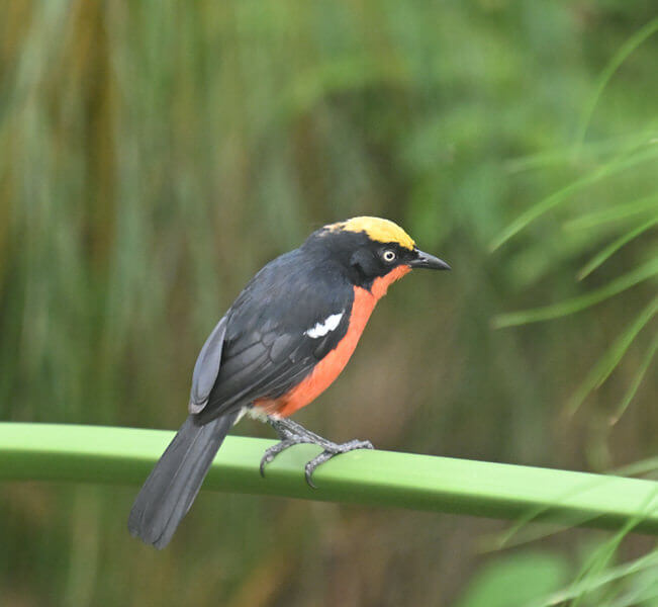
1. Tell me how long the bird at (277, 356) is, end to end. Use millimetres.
around 170 mm
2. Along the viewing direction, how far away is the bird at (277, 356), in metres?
around 0.66 m
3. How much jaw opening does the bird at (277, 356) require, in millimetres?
around 82 mm
